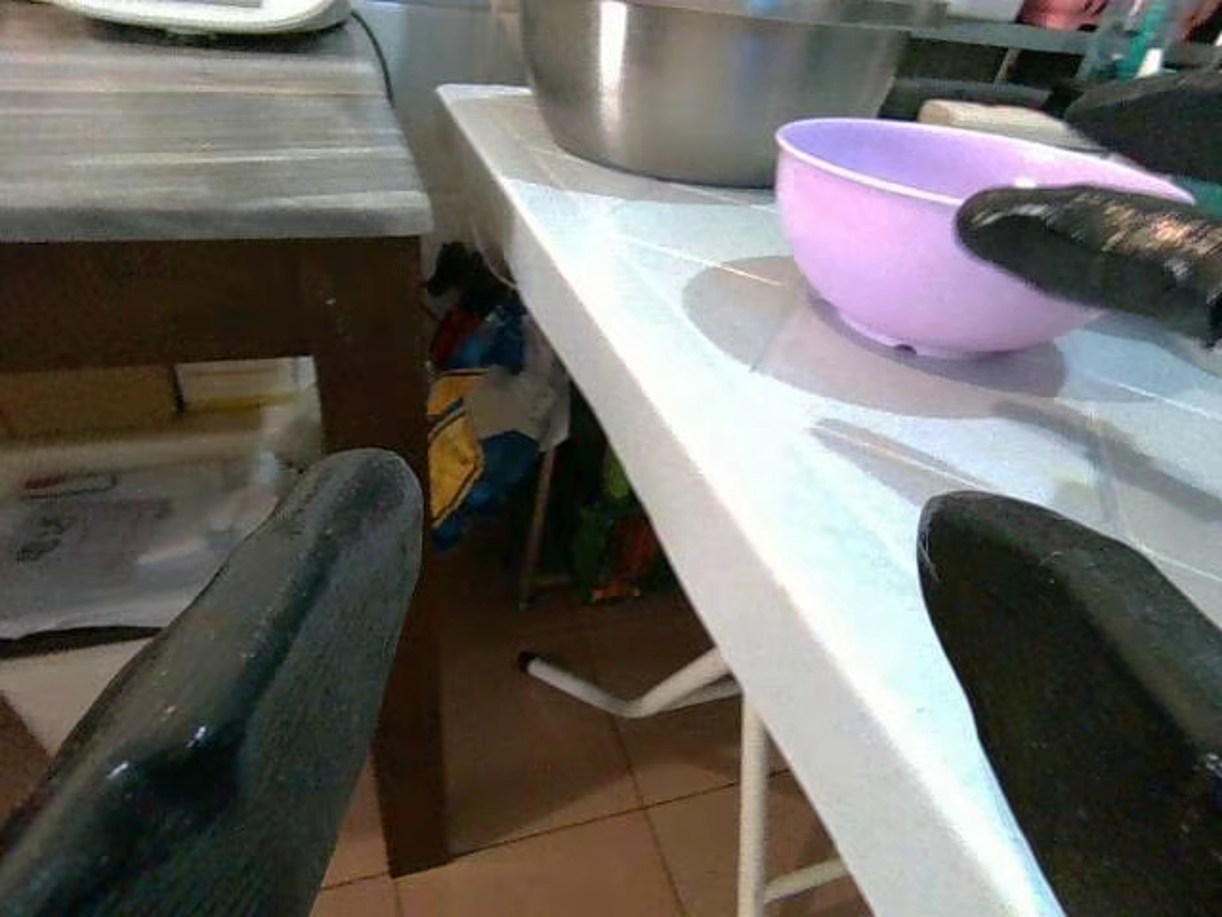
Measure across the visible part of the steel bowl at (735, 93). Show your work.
Real size ≈ 21.1 cm
Edge pixels: (535, 93), (886, 93)
Size in the image = 886 - 535 = 351 px
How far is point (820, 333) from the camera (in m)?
0.297
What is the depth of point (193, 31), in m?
0.605
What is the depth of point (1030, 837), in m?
0.076
